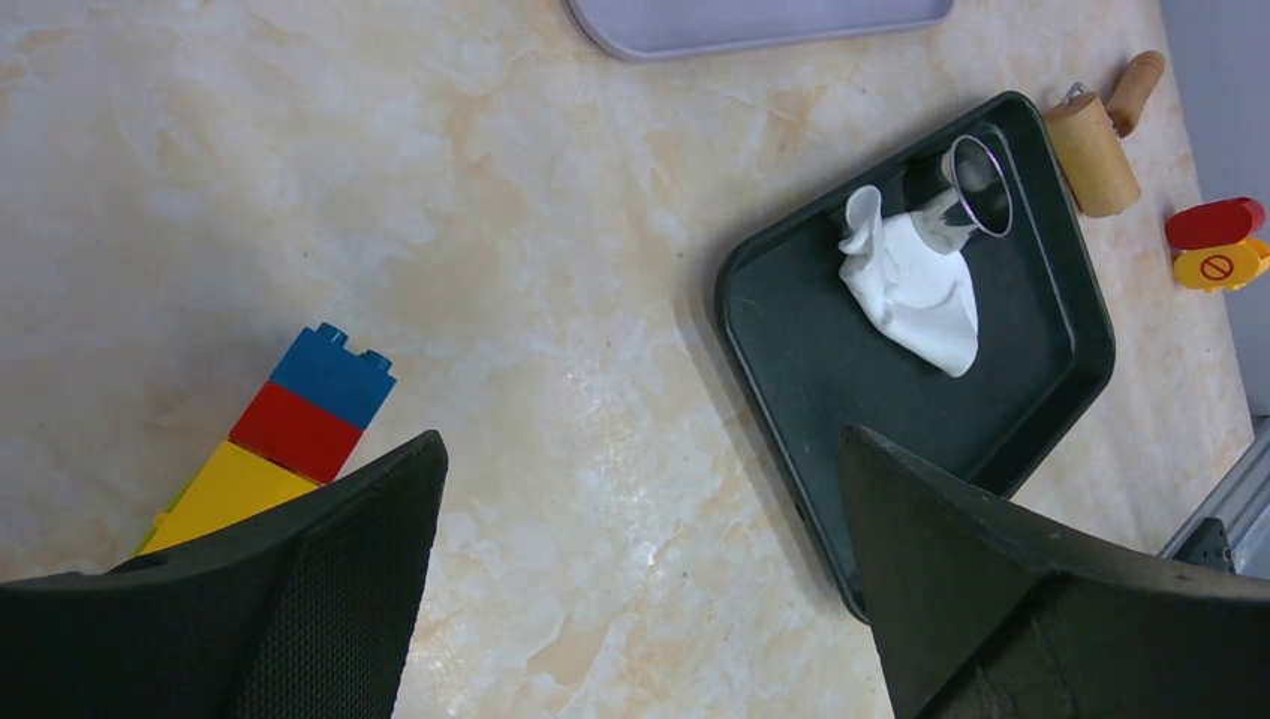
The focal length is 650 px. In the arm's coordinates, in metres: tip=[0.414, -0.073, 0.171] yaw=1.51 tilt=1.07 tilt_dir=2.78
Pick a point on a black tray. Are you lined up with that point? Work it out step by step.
Black tray: at (834, 378)
Spot straight below the gripper: (480, 440)
Gap right in the picture ≈ 0.213 m
Gap up in the picture ≈ 0.037 m
Picture right, in the arm's axes = (cos(yaw), sin(yaw)) = (cos(1.51), sin(1.51)) = (0.061, 0.998)
Picture up, in the arm's axes = (-sin(yaw), cos(yaw)) = (-0.998, 0.061)
Move = gap right · picture right + gap up · picture up = 0.213 · (0.061, 0.998) + 0.037 · (-0.998, 0.061) = (-0.024, 0.215) m
New position = tip + move = (0.414, -0.073) + (-0.024, 0.215) = (0.390, 0.142) m
Distance to move = √((-0.024)² + 0.215²) = 0.216 m
Lined up (within 0.02 m)? 0.216 ≥ 0.02, so no
